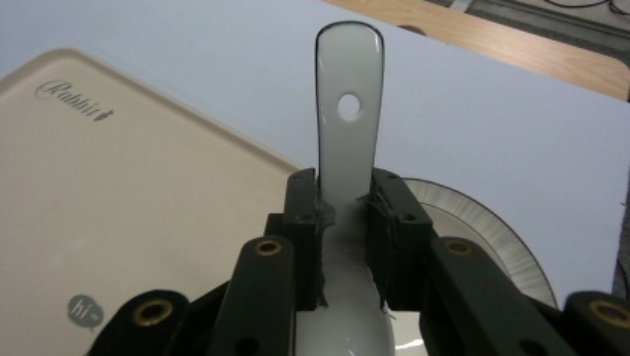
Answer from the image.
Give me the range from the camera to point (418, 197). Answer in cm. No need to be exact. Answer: 25cm, roughly.
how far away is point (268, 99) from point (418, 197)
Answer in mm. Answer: Roughly 186mm.
